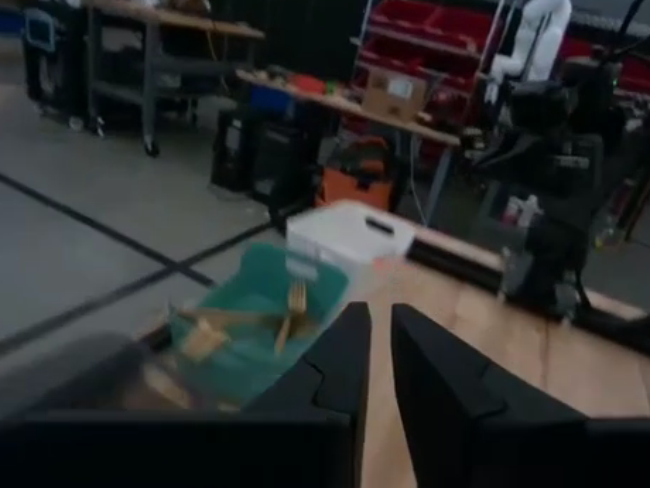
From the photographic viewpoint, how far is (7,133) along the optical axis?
3.313 m

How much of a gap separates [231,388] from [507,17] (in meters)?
4.142

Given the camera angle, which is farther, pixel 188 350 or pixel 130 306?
pixel 130 306

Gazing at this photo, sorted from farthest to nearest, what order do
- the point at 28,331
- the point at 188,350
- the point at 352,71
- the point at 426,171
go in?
the point at 352,71 > the point at 426,171 > the point at 28,331 > the point at 188,350

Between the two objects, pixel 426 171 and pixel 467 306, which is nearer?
pixel 467 306

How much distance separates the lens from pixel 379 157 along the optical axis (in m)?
2.821

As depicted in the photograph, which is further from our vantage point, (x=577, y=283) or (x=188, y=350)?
(x=577, y=283)

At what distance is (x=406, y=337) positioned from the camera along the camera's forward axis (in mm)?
88

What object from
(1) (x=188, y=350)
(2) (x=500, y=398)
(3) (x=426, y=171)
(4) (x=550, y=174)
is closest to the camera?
(2) (x=500, y=398)

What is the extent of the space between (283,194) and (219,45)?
173.1 cm

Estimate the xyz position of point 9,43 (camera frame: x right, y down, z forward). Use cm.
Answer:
(-339.4, -215.9, 505.0)

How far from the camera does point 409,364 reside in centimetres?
8.8

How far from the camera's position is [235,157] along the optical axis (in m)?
3.184

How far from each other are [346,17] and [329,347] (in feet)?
15.483

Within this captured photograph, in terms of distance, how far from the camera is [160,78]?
367.7 centimetres

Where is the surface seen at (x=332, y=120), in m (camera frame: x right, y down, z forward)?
(0.064, -0.962, 3.597)

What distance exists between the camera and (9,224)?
88.01 inches

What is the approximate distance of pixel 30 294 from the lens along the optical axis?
1.789 m

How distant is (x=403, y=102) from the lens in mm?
2753

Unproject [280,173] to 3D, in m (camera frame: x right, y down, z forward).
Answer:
(-0.291, -0.467, 3.057)

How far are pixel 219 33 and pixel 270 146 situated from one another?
147.8 cm

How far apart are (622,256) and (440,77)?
6.880 feet

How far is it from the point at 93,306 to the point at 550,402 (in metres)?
1.992
